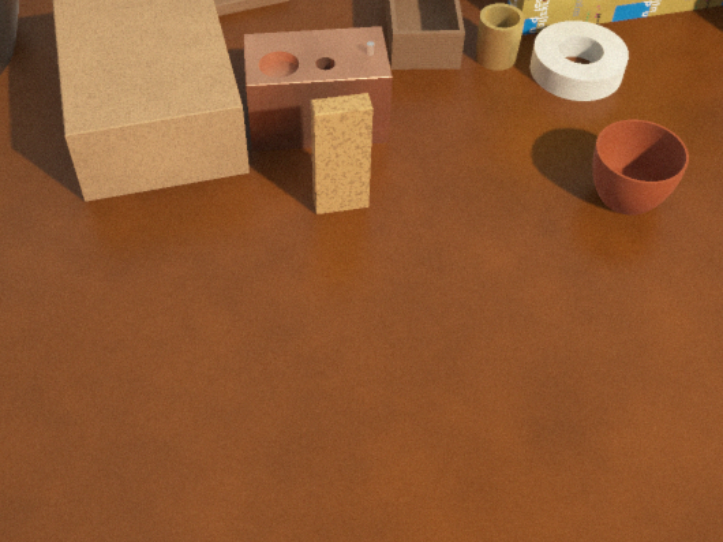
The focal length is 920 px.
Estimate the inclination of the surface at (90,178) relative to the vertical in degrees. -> 0
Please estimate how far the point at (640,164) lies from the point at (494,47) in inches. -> 5.3
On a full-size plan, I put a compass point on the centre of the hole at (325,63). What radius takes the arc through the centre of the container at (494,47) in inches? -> 5.8
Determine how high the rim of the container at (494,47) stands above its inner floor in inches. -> 1.3
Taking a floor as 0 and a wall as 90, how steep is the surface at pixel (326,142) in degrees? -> 90
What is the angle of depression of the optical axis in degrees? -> 52
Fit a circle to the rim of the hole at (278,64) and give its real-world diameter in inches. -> 1.0
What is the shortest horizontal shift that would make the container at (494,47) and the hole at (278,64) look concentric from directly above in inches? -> 6.8
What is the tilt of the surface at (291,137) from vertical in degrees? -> 0
